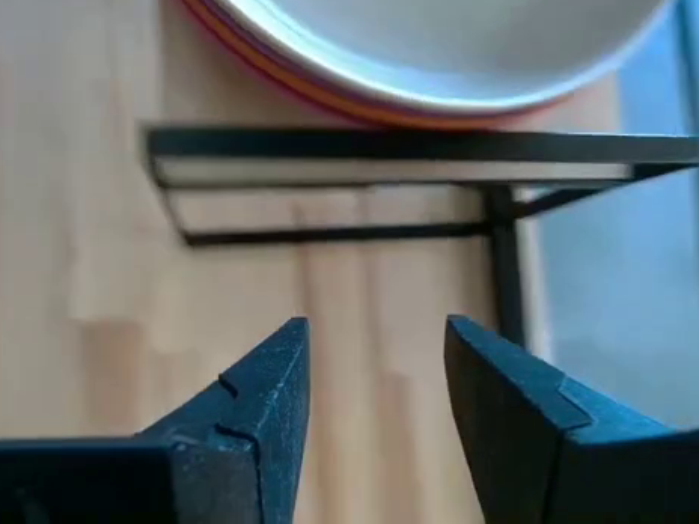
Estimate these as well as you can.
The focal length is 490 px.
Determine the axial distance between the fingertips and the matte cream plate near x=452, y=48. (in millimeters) 87 millimeters
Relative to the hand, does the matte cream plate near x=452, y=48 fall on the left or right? Right
